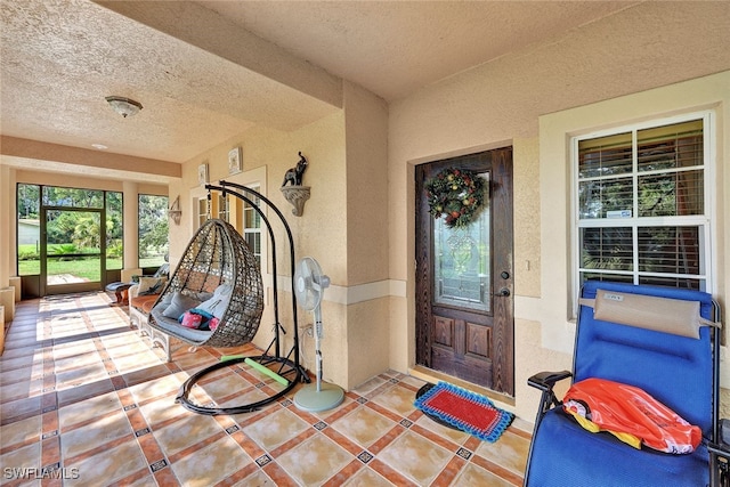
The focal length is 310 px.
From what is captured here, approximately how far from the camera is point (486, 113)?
2514 millimetres

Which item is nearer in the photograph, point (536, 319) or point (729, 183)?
point (729, 183)

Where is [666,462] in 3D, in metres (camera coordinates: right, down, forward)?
(1.22, 0.89, 1.24)

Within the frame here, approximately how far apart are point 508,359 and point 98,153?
6435 millimetres

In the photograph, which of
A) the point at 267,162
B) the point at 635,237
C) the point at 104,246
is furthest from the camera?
the point at 104,246

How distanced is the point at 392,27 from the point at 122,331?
5.26m

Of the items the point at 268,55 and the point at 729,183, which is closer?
the point at 729,183

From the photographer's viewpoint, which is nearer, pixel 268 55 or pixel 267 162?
pixel 268 55

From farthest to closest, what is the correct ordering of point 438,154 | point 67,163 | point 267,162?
point 67,163
point 267,162
point 438,154

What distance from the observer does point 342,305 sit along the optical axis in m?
2.86

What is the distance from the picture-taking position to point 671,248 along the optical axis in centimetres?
188

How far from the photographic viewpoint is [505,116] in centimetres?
241

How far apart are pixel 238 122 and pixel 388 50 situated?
2319 millimetres

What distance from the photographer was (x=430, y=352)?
3113mm

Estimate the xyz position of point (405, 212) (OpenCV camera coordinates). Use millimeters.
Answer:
(404, -307, 3066)

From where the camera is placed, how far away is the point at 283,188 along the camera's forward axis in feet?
10.3

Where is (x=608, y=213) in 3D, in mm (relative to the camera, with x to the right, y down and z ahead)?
(1657, -202, 2092)

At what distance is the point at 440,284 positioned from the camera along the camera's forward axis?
3.06m

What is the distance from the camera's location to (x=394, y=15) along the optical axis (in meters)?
1.94

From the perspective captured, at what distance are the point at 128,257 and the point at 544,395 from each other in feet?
29.8

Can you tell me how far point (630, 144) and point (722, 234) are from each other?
722mm

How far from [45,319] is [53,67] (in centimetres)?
483

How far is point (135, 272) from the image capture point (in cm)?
752
